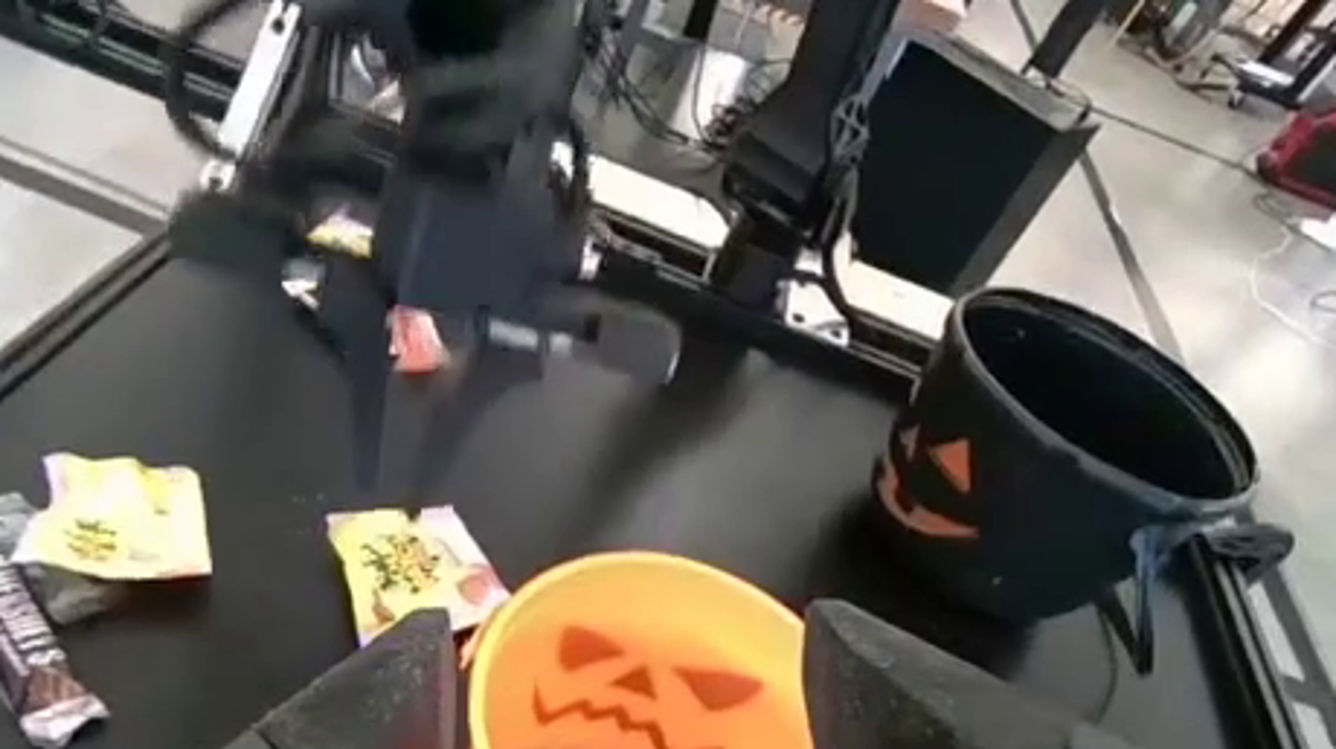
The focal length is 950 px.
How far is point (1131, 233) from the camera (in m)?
3.477
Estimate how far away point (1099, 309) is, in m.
2.904
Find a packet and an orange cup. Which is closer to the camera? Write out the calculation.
Packet: at (416, 564), depth ≈ 46.4 cm
Orange cup: at (637, 657), depth ≈ 38.9 cm
Compare the depths: 38.9 < 46.4
Closer to the camera: orange cup
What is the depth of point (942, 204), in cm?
243.5
